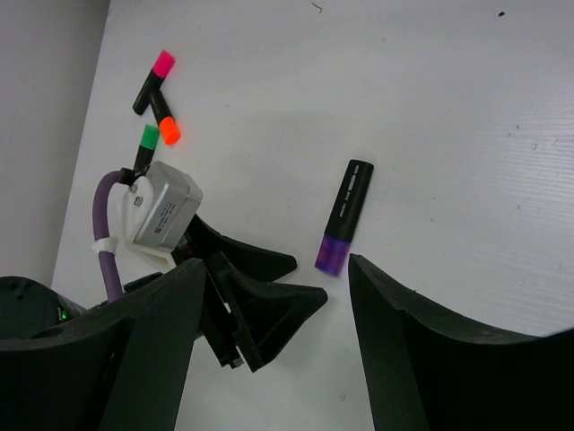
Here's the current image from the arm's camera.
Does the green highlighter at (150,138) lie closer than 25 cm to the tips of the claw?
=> no
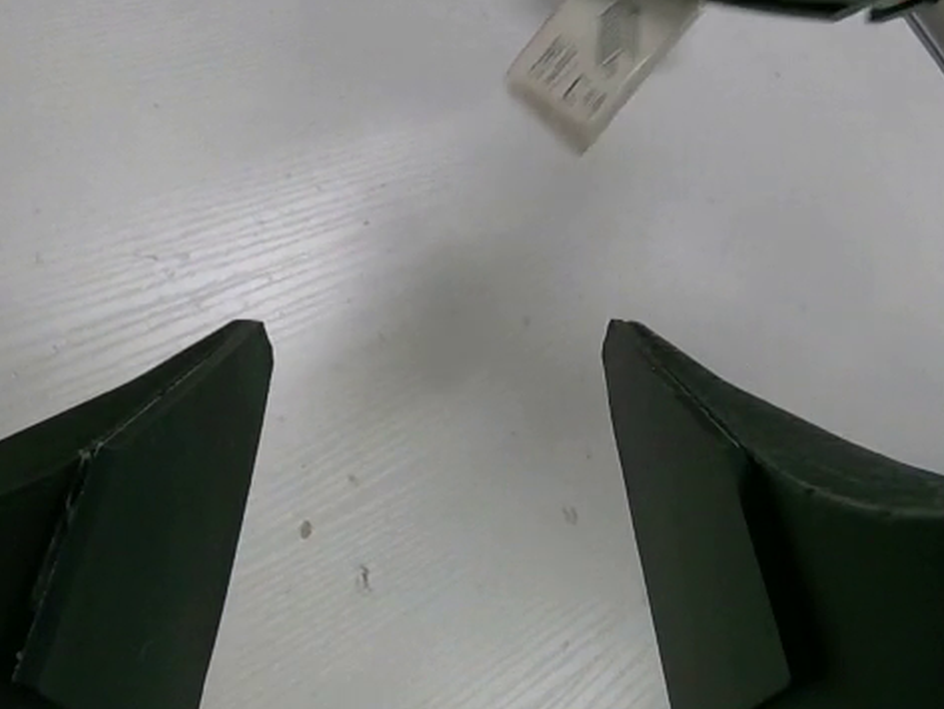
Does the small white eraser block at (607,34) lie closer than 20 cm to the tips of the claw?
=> yes
